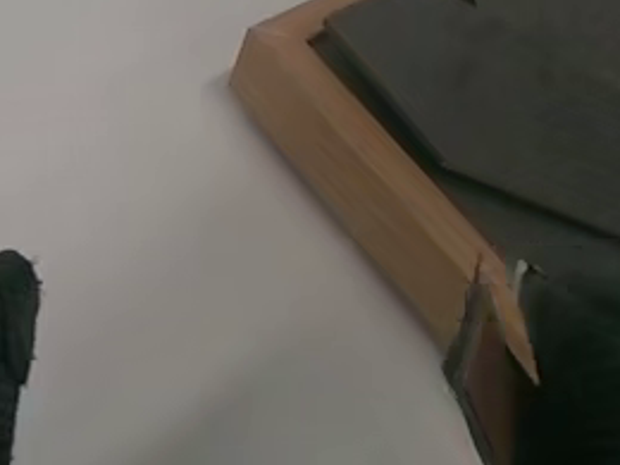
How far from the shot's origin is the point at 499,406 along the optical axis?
9.4cm

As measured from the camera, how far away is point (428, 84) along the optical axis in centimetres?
19.1

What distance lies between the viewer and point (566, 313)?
3.38 inches

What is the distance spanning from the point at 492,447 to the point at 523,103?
117 millimetres

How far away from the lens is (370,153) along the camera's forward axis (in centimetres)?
18.4

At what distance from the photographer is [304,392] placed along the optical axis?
0.18 meters

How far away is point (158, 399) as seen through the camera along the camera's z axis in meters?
0.17

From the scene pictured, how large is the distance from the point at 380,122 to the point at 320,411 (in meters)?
0.06

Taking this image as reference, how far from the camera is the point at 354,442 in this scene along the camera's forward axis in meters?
0.17

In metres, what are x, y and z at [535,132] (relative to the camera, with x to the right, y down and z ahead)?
(0.045, -0.020, 0.196)

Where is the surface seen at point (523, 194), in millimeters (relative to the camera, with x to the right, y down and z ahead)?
(40, -7, 185)

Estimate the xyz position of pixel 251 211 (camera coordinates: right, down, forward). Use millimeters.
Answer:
(-13, -5, 198)

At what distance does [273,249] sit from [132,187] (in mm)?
32

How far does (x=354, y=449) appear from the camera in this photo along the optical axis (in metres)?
0.17

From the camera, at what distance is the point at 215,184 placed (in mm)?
198
